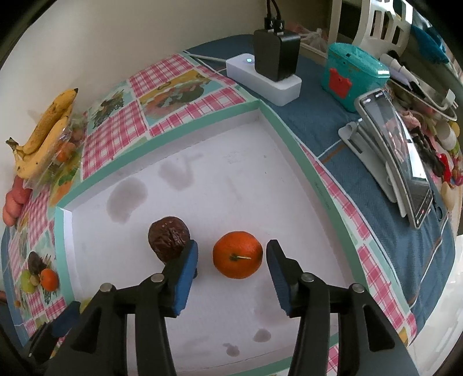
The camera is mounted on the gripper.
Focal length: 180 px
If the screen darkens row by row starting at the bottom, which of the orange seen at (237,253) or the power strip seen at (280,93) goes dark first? the orange
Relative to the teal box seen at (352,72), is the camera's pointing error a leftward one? yes
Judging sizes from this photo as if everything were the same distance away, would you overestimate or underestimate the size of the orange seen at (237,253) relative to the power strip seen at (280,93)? overestimate
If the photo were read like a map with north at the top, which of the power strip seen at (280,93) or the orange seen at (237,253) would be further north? the power strip
